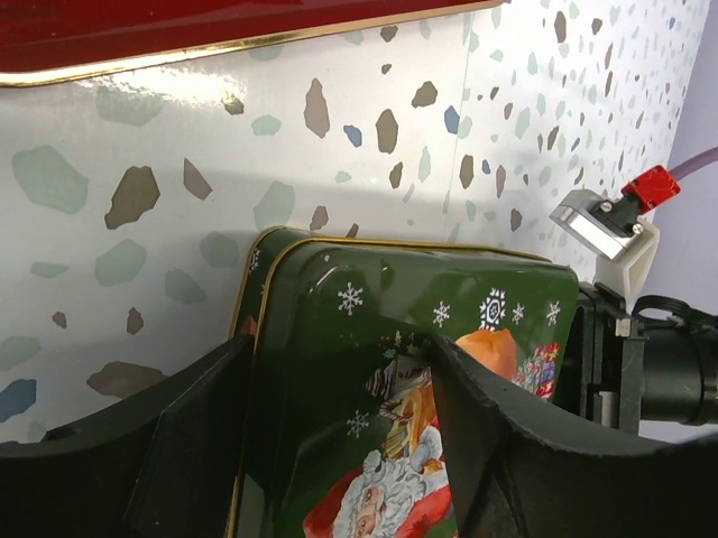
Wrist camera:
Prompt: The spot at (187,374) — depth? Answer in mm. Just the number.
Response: 105

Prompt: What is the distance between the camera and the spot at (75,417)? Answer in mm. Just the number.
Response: 131

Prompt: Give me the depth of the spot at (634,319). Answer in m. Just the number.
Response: 0.224

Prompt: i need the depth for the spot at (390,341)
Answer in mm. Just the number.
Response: 148

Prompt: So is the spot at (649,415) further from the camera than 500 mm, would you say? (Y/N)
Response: N

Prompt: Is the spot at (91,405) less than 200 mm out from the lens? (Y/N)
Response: Y

